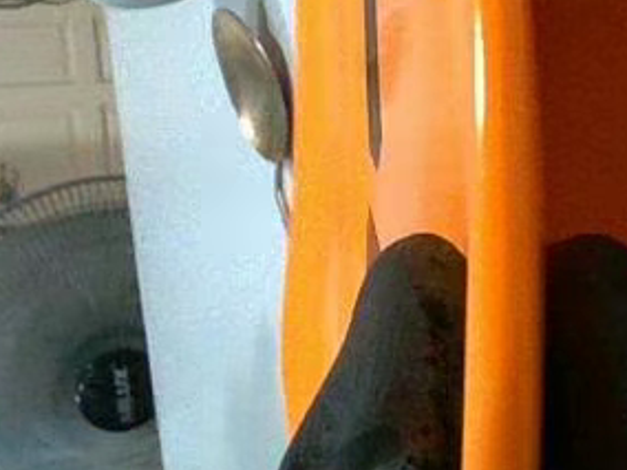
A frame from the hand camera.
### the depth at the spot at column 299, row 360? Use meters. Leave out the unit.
0.251

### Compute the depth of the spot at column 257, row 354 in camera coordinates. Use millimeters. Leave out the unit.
450

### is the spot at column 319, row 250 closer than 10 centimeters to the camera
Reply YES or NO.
NO

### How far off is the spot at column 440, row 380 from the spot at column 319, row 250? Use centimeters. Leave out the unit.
16.5

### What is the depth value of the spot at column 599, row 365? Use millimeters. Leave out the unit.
65

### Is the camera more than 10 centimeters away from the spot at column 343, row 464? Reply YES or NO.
NO

